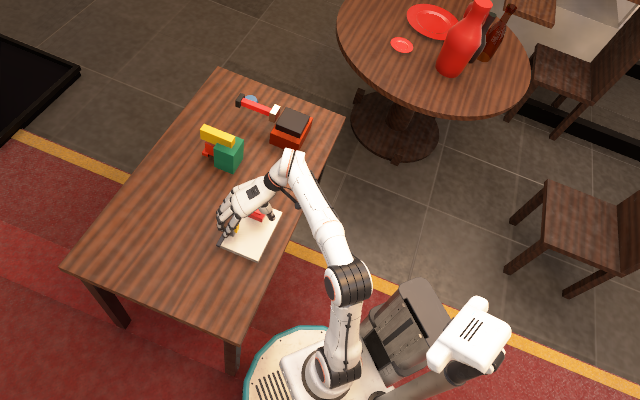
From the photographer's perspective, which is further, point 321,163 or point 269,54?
point 269,54

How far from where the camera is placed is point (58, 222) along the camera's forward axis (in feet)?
7.866

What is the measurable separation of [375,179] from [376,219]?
32.2cm

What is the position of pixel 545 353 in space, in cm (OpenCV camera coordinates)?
(131.1, 89.2, 249.0)

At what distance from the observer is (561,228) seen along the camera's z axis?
2.442 m

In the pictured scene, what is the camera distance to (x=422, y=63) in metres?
2.492

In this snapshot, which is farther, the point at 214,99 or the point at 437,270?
the point at 437,270

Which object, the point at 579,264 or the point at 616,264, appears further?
the point at 579,264

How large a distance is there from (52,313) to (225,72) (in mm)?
1486

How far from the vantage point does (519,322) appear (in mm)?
2592

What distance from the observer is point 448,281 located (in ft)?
8.712

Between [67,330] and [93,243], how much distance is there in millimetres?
840

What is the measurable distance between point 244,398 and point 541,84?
9.559ft

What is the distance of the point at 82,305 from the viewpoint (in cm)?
218.1

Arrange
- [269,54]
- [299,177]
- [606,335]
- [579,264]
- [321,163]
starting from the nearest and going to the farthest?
1. [299,177]
2. [321,163]
3. [606,335]
4. [579,264]
5. [269,54]

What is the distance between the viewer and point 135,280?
1.526 meters

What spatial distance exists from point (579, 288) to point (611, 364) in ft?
1.547

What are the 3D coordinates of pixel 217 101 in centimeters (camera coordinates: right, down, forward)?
(-48.8, -46.9, 204.0)

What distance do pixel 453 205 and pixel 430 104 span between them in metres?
0.925

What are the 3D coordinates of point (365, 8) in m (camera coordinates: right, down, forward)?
(0.285, -1.200, 2.684)

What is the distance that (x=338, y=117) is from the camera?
2124 mm

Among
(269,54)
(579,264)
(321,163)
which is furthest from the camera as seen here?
(269,54)

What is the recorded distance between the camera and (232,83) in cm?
212.0
